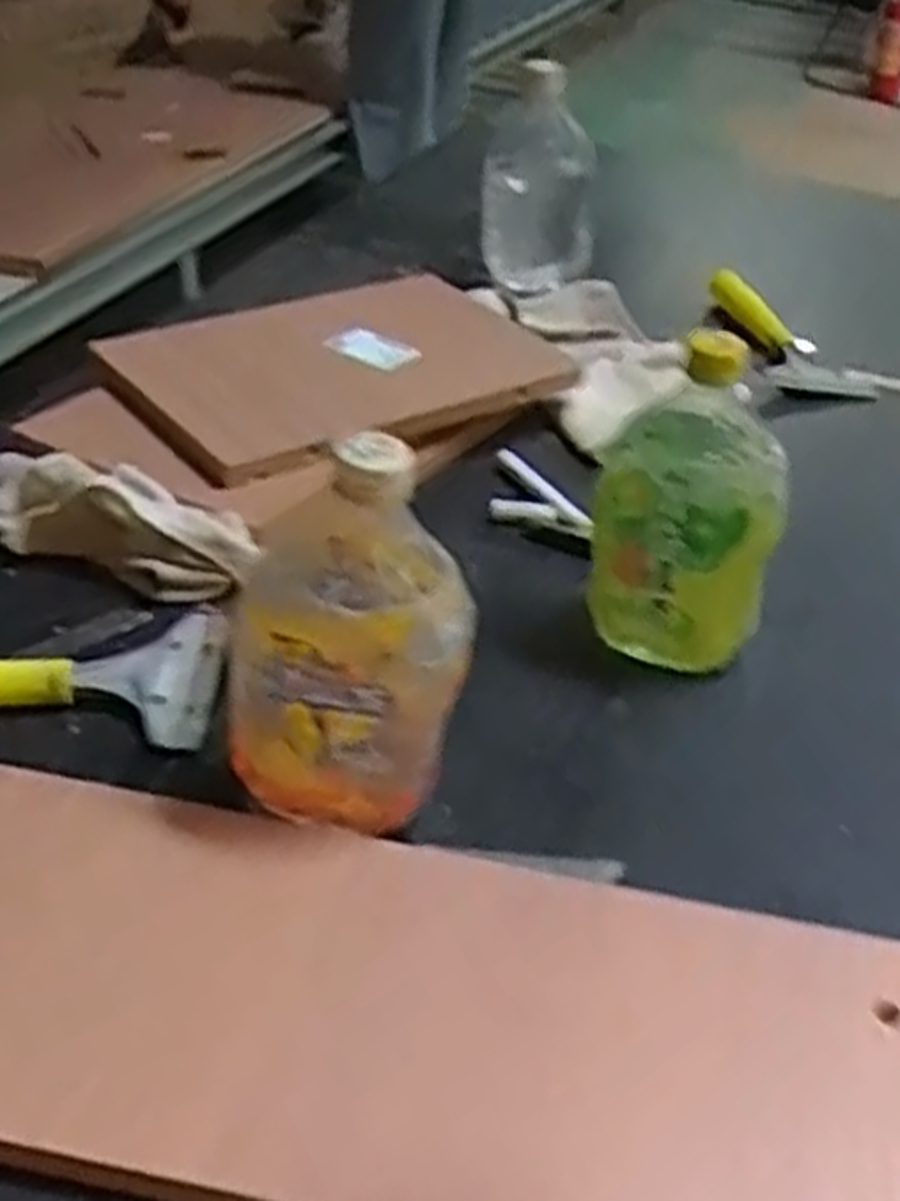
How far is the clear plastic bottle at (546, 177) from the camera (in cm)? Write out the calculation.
Opposite edges: (538, 58), (538, 294)
True size ≈ 21.9 cm
Size in the image = 294 − 58 = 236 px
Focal length ≈ 1250 px
Distance = focal length × true size ÷ size in the image = 1250 × 21.9 ÷ 236 = 116.0 cm
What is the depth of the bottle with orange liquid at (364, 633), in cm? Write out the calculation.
Opposite edges: (390, 433), (316, 822)
True size ≈ 17.7 cm
Size in the image = √((390 − 316)² + (822 − 433)²) = 396 px
Distance = focal length × true size ÷ size in the image = 1250 × 17.7 ÷ 396 = 55.9 cm
